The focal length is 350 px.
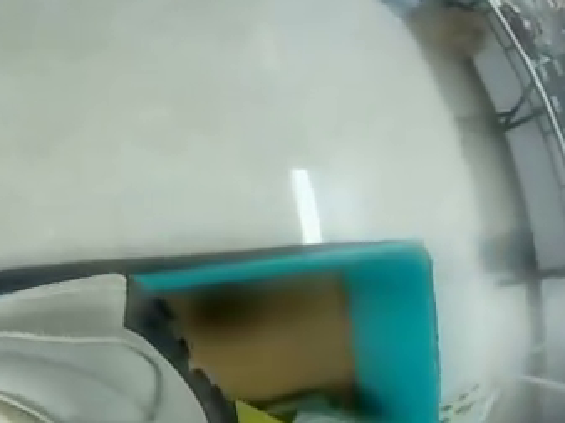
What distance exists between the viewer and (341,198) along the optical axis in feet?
5.111

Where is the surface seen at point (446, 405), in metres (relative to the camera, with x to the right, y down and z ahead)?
(0.964, 0.982, 1.585)

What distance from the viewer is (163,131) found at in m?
1.263

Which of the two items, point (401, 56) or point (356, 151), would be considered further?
point (401, 56)

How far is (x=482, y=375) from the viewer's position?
1.777m

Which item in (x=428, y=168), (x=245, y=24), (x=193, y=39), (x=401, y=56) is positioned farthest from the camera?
(x=401, y=56)

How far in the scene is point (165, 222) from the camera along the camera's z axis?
1.171 m

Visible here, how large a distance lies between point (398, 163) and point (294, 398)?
1608 millimetres

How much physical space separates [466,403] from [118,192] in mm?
2118

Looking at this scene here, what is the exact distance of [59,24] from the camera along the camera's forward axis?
3.887 feet

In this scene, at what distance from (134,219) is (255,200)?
461 mm

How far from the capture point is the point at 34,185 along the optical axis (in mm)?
987

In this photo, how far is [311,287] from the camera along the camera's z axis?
44.9cm

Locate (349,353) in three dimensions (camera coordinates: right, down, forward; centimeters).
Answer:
(9.8, 18.8, 45.3)

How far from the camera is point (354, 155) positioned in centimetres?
167.1

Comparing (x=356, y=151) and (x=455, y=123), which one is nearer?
(x=356, y=151)

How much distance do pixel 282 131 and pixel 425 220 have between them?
88.9 centimetres

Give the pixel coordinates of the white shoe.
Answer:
[59,402]
